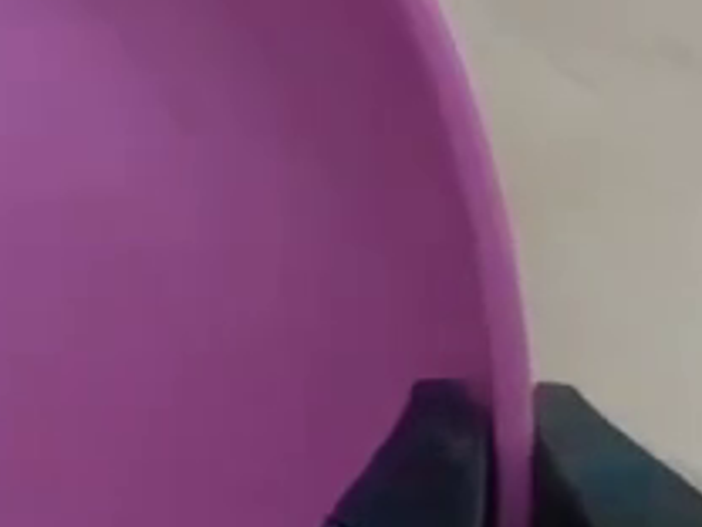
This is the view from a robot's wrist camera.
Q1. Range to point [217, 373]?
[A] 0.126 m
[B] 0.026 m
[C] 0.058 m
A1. [A]

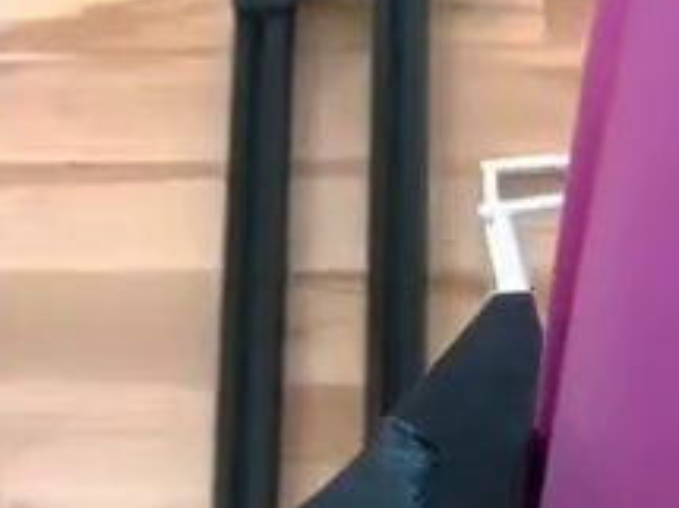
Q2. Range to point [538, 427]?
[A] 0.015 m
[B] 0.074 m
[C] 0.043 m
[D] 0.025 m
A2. [B]

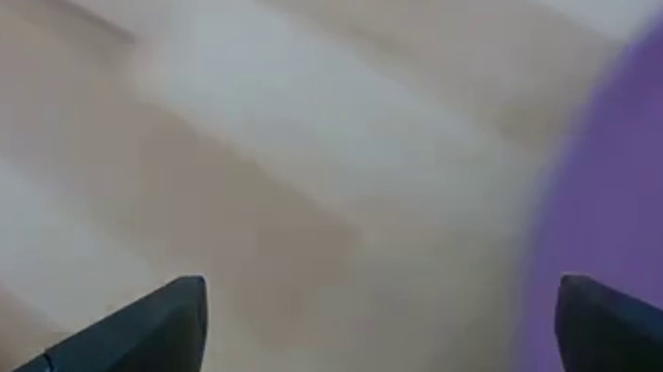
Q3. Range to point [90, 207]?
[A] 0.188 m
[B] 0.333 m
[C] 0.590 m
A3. [A]

